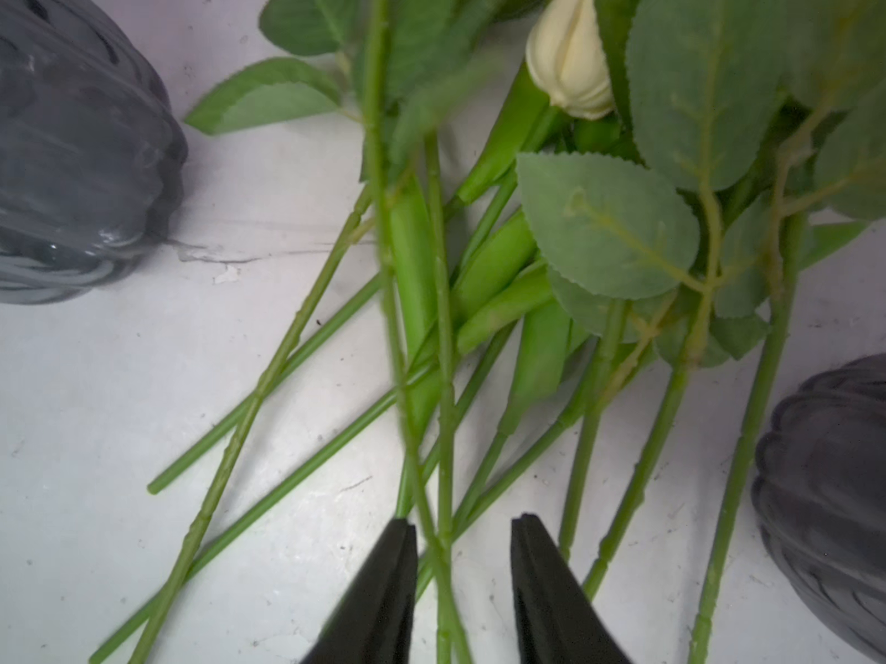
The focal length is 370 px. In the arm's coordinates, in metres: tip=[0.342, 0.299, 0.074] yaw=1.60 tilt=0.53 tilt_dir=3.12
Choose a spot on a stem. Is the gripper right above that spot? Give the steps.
Stem: pixel (798, 224)
Spot straight below the gripper: (460, 468)
Offset right in the image: about 0.097 m
Offset up in the image: about 0.078 m
Image right, in the arm's axes = (cos(yaw), sin(yaw)) = (cos(1.60), sin(1.60)) = (-0.029, 1.000)
Image up, in the arm's axes = (-sin(yaw), cos(yaw)) = (-1.000, -0.029)
Move = offset right * image right + offset up * image up = 0.097 * (-0.029, 1.000) + 0.078 * (-1.000, -0.029) = (-0.081, 0.095) m
Goal = tip + move = (0.342, 0.299) + (-0.081, 0.095) = (0.261, 0.394) m
Distance to move = sqrt((-0.081)^2 + 0.095^2) = 0.125 m
Lined up (within 0.02 m)? 0.125 >= 0.02, so no
